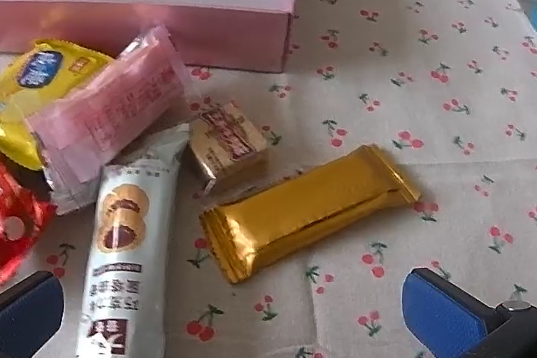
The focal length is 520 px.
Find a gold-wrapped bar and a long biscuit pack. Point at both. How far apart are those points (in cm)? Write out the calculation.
Gold-wrapped bar: at (303, 212), depth ≈ 24.1 cm
Long biscuit pack: at (129, 261), depth ≈ 20.8 cm
Gap across the image ≈ 7.7 cm
Depth gap = 24.1 - 20.8 = 3.3 cm
Total distance = √(gap across the image² + depth gap²) = √(7.7² + 3.3²) = 8.4 cm
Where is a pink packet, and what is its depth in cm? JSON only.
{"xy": [115, 115], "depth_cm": 24.1}
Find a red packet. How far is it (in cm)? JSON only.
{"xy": [3, 219], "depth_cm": 21.8}
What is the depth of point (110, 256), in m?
0.211
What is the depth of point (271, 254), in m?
0.234
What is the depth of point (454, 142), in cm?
28.1
